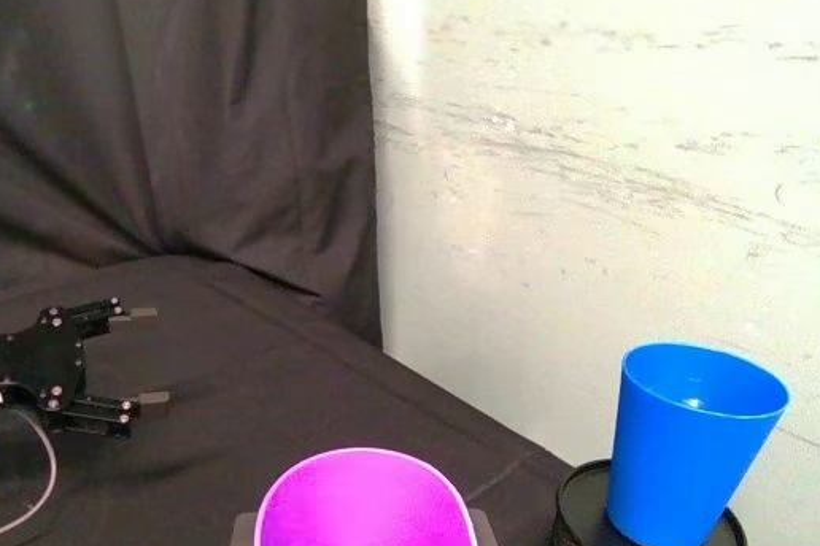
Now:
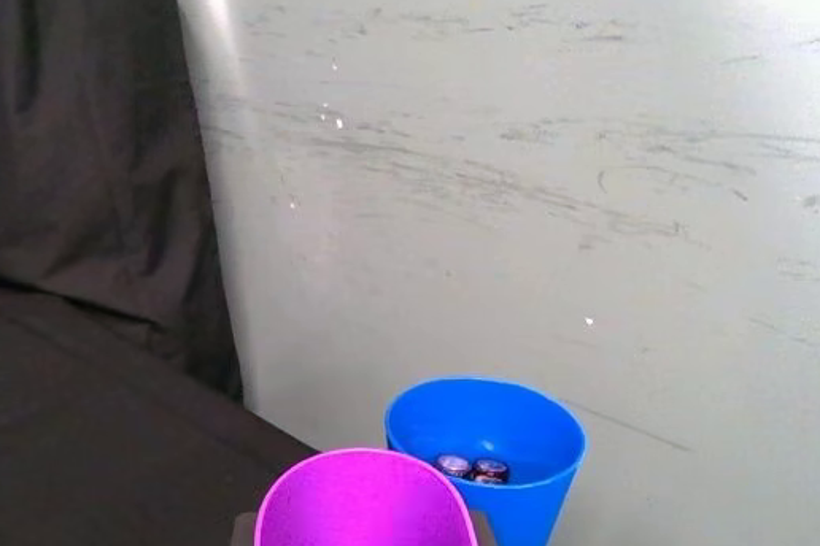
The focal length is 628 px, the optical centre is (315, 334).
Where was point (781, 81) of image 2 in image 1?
out of view
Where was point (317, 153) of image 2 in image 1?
[484, 152]
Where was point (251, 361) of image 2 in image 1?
[392, 341]
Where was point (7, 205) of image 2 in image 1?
[210, 184]
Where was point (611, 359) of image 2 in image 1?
[767, 363]
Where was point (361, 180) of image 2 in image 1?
[527, 179]
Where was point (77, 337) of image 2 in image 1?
[265, 302]
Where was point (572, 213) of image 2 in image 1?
[743, 222]
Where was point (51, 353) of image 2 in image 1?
[246, 313]
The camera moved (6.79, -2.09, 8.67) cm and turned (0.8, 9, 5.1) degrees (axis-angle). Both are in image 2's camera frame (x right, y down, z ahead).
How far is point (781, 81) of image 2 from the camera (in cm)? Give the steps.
Match in image 1: out of view, so can't triangulate
Depth ≈ 41.3 cm
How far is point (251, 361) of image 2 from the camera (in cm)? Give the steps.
Match in image 1: (392, 341)
Lens distortion: small
Corrected for the turn = (392, 341) rotated by (-0.8, -9, -5.1) degrees = (294, 347)
Parallax in x = 294 − 251 = 43 px
Pixels from centre = 294 − 315 = -21 px
Depth = (focal length × move right − pixels from centre × move ahead) ÷ parallax = (628 × 6.79 − (-21) × 8.67) ÷ 43 = (4264.12 − (-182.07)) ÷ 43 = 4446.19 ÷ 43 = 103.4 cm
